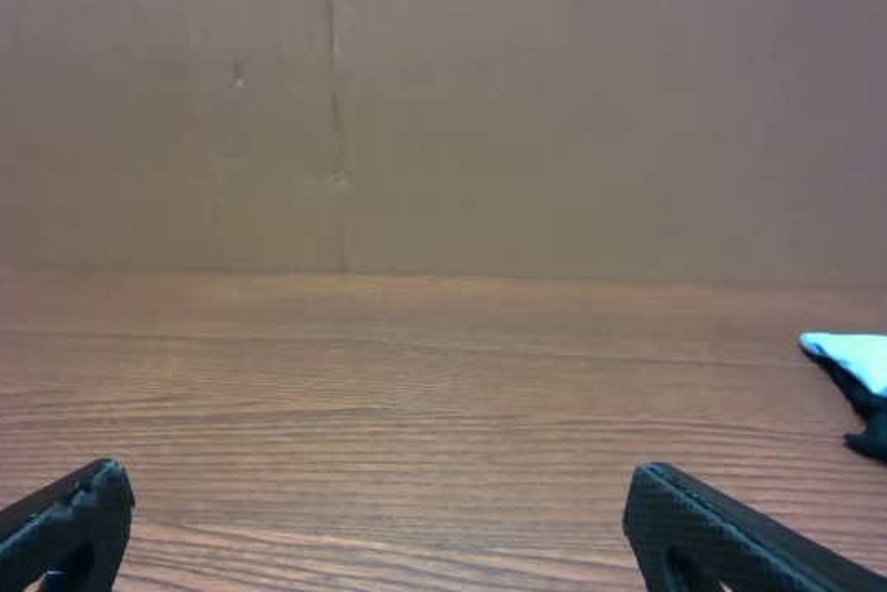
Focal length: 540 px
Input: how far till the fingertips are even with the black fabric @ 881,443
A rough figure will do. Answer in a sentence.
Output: The fingertips would come level with the black fabric @ 881,443 after a forward move of 21 cm.
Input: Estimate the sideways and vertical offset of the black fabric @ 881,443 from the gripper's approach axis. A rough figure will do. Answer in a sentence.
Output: The in-plane displacement from the gripper axis to the black fabric @ 881,443 amounts to 33 cm to the right and 16 cm down.
